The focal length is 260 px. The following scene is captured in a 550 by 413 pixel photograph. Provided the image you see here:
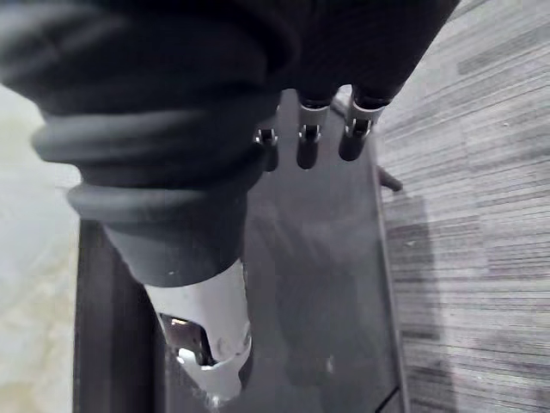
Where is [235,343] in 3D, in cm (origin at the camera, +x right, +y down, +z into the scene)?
(-1.0, 3.8, 7.7)

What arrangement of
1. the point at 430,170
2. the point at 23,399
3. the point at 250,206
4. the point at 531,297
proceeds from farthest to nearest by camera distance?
the point at 430,170, the point at 531,297, the point at 250,206, the point at 23,399

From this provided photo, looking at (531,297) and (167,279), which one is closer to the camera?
(167,279)

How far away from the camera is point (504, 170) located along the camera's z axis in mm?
515

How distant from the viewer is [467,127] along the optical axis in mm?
566

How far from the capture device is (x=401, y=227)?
642mm

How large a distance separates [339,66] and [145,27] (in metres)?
0.043

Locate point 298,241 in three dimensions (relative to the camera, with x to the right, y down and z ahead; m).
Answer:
(0.028, 0.024, 0.245)

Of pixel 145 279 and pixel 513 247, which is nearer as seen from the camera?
pixel 145 279

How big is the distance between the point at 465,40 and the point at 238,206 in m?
0.798

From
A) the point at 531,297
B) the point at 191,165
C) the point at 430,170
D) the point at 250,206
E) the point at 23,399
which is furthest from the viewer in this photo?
the point at 430,170

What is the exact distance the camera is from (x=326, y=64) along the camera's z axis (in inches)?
2.36

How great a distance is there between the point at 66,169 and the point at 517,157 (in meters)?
0.703

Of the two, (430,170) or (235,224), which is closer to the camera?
(235,224)

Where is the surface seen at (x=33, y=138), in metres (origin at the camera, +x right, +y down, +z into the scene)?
(-0.043, -0.014, 0.047)

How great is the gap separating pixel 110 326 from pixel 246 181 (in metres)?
0.109

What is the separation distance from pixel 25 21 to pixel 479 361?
73.3 cm

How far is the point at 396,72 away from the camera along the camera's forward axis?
6.8cm

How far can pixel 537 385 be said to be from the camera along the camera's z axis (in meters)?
0.448

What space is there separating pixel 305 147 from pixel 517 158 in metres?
0.580

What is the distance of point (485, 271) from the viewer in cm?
52.1

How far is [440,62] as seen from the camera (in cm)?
61.7

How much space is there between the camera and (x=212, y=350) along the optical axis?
0.073 metres
